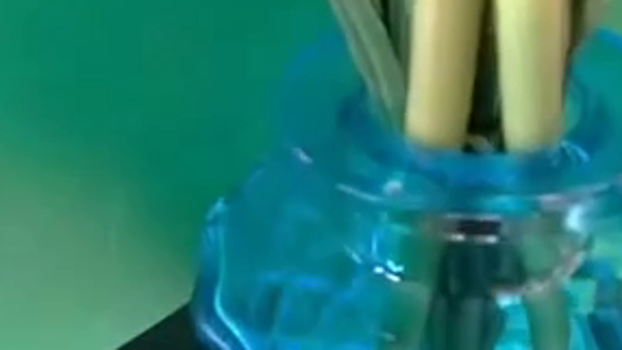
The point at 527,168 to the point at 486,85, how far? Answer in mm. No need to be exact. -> 9 mm.
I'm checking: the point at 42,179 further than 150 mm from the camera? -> Nope.
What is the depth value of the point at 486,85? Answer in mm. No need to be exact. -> 66 mm.
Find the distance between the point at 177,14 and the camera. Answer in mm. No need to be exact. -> 83 mm.
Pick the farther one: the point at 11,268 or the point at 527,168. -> The point at 11,268.
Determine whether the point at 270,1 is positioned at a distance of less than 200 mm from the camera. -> Yep.
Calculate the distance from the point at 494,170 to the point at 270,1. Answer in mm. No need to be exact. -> 36 mm.
